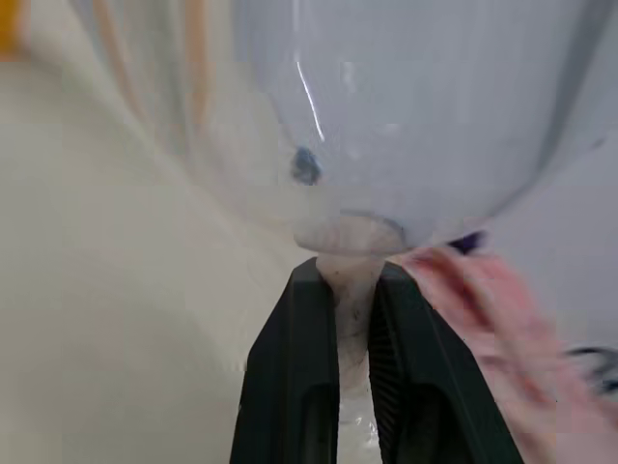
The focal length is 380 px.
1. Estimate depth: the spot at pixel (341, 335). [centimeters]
Roughly 8.1 centimetres.
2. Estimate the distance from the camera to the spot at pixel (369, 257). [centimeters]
The depth is 7.5 centimetres.
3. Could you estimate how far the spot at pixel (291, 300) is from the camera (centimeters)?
Around 7.1 centimetres.
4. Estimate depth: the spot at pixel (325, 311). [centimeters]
It's about 6.9 centimetres away.
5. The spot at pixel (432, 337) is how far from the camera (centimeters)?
6.6 centimetres, roughly.
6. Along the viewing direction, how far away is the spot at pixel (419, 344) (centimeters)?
6.5 centimetres.
